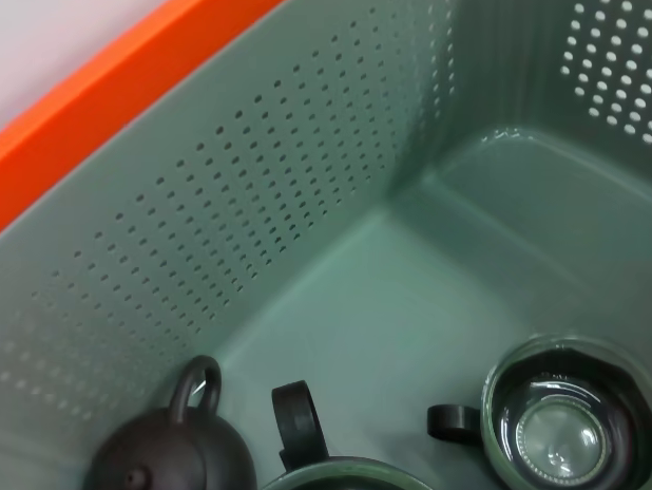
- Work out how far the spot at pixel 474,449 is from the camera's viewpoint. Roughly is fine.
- It's about 31 centimetres away.
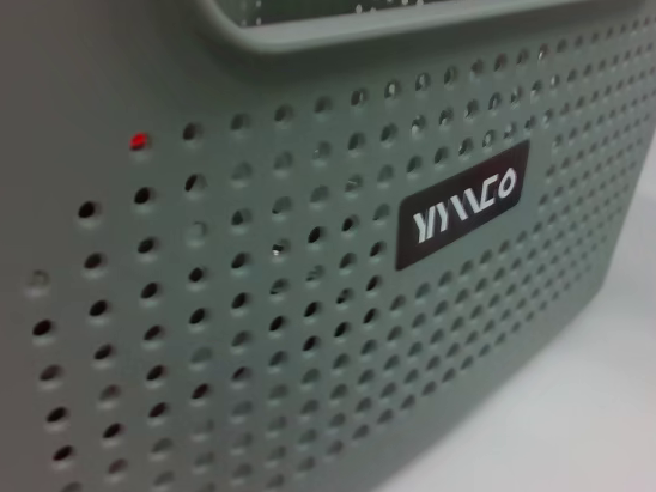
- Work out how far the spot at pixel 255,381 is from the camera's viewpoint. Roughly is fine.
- It's about 17 centimetres away.
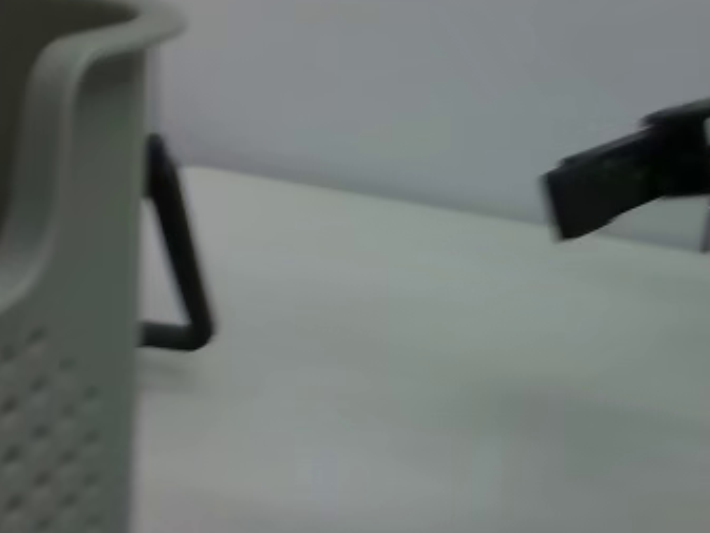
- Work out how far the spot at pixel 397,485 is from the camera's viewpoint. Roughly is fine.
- It's about 49 centimetres away.
